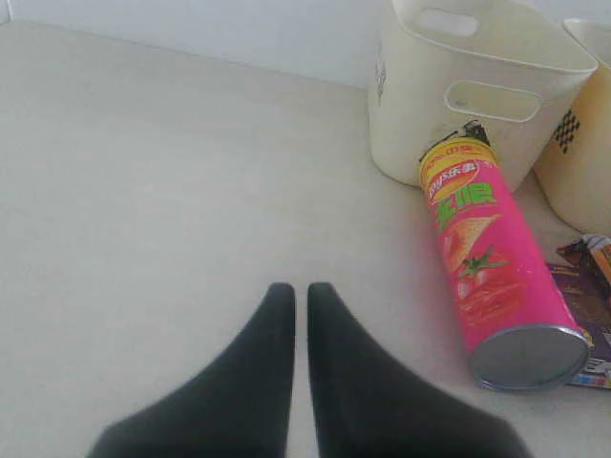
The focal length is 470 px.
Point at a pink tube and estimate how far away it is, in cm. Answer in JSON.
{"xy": [487, 259], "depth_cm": 30.5}
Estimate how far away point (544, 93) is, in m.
0.393
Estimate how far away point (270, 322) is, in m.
0.091
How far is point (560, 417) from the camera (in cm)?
29.8
